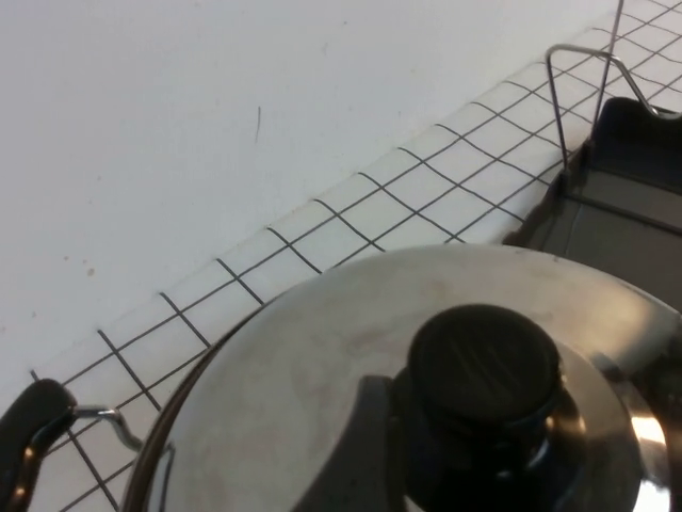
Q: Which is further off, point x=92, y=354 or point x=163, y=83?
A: point x=92, y=354
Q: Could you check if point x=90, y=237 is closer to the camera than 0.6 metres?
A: Yes.
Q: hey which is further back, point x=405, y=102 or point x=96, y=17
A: point x=405, y=102
